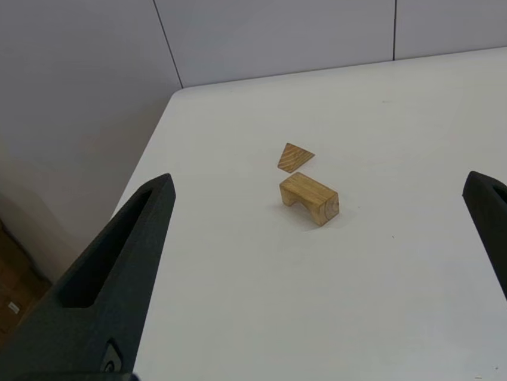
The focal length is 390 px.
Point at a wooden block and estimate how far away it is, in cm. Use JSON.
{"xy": [303, 191], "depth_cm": 40.6}
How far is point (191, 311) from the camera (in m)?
0.346
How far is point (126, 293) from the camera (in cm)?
8.3
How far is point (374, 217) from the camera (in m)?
0.408
